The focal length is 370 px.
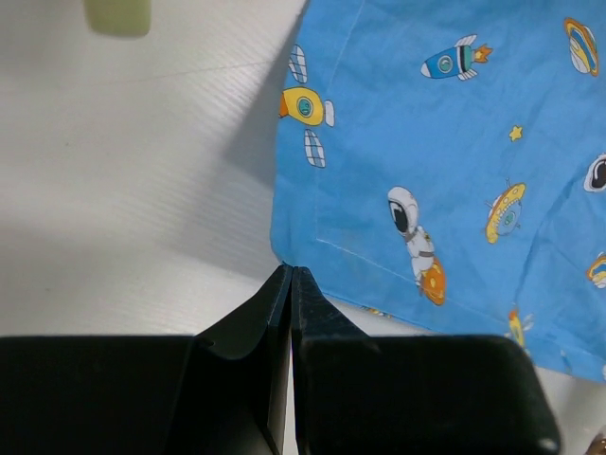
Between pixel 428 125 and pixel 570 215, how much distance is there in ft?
0.633

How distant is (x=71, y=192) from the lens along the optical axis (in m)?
0.172

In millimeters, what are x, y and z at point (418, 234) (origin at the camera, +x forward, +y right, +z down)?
(265, 81, 1)

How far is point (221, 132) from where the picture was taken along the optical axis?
0.649 ft

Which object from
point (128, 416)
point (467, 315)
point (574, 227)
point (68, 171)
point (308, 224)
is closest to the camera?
point (128, 416)

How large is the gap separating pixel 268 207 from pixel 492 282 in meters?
0.211

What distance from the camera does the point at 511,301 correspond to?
328 mm

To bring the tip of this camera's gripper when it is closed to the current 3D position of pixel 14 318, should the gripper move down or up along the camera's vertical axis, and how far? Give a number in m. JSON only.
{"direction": "down", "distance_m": 0.025}

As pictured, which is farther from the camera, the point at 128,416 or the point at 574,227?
the point at 574,227

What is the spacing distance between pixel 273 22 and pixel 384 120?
0.288 feet

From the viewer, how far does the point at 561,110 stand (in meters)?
0.298

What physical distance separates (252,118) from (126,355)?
0.612 feet

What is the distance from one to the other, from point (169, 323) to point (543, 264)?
1.067ft

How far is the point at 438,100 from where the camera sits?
0.815 ft

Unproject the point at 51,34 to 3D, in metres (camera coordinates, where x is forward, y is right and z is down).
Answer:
(0.156, -0.108, -0.084)

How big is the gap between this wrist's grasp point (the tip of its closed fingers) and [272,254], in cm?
8.0

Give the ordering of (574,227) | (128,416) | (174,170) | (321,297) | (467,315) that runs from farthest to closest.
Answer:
1. (574,227)
2. (467,315)
3. (174,170)
4. (321,297)
5. (128,416)

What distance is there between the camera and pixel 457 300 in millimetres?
292

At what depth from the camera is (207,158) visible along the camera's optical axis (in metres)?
0.198

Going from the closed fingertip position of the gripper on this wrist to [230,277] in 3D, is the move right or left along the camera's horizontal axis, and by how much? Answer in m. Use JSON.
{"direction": "left", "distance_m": 0.039}

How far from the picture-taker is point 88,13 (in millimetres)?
160

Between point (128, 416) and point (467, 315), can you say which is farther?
point (467, 315)

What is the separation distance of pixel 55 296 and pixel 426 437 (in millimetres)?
201

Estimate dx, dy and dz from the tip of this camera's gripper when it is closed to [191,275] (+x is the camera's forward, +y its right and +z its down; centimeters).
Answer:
(5.9, -5.8, 0.8)

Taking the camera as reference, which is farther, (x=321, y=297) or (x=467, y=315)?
(x=467, y=315)

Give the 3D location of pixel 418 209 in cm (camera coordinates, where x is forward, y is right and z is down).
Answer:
(26.1, 8.0, -1.6)

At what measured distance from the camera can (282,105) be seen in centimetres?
20.7
